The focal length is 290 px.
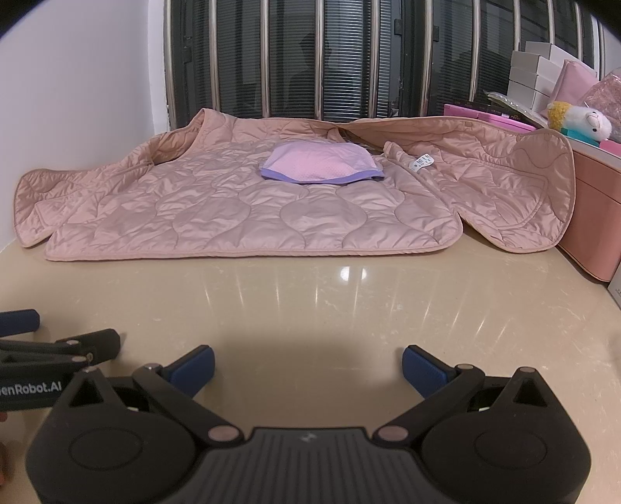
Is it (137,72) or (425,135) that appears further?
(137,72)

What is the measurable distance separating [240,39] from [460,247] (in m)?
0.737

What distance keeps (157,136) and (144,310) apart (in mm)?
483

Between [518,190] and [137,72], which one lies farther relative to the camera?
[137,72]

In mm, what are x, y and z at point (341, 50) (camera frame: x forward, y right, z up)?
(602, 84, 633)

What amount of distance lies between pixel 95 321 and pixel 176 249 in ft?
0.320

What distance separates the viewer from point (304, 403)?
13.6cm

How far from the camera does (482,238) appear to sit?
275 mm

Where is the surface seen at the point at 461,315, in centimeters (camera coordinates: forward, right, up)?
(18.4, 10.6, -2.4)

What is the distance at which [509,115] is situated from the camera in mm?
408

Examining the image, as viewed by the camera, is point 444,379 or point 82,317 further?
point 82,317

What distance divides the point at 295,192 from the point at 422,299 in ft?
0.687

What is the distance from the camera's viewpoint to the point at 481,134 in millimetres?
393

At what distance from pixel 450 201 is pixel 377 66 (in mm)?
489

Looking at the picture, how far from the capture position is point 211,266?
229 mm

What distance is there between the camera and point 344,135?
1.983 feet

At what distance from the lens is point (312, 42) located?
55.4 centimetres

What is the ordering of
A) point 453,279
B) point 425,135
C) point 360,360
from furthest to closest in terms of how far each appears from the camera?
point 425,135, point 453,279, point 360,360

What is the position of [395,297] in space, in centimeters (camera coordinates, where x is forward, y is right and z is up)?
(19.9, 6.0, -1.2)

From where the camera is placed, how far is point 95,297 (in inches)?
7.66

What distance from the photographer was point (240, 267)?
228 millimetres

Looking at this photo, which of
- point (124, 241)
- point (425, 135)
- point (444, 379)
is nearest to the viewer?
point (444, 379)

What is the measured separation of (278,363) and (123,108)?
82.5 cm
